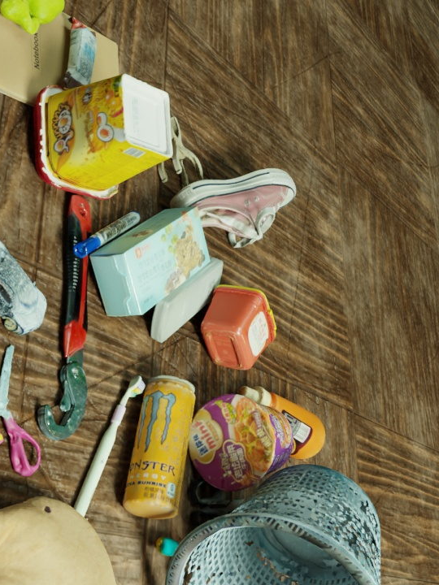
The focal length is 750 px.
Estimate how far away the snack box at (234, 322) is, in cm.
95.1
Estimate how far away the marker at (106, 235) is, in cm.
84.0
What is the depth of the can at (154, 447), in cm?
80.4
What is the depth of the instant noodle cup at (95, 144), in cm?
80.2
